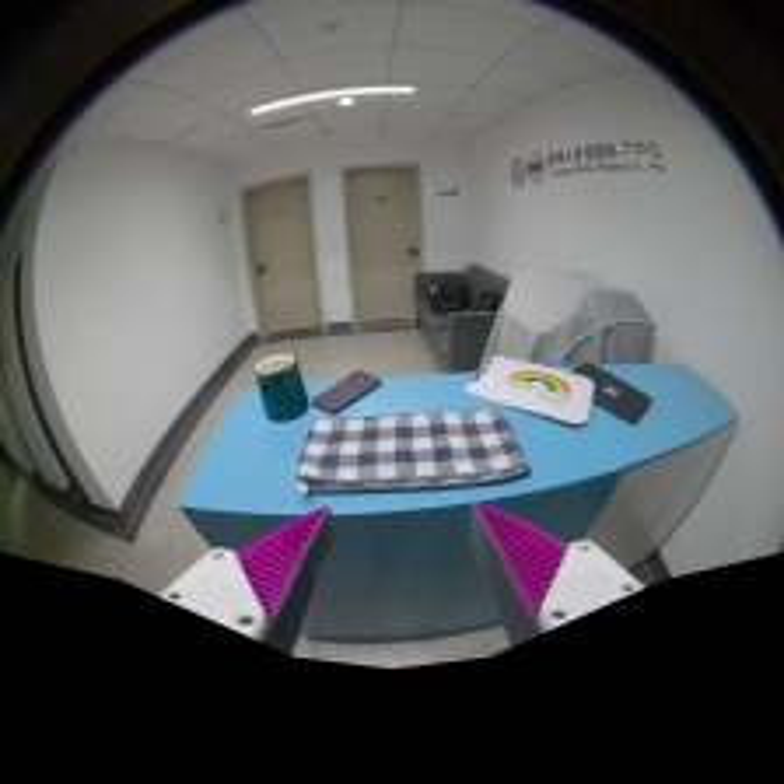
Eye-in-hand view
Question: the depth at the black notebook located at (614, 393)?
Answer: 62.8 cm

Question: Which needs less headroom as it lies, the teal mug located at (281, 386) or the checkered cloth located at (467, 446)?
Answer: the checkered cloth

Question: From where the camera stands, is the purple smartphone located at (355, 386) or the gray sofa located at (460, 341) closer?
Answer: the purple smartphone

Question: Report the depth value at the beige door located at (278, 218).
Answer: 325.6 cm

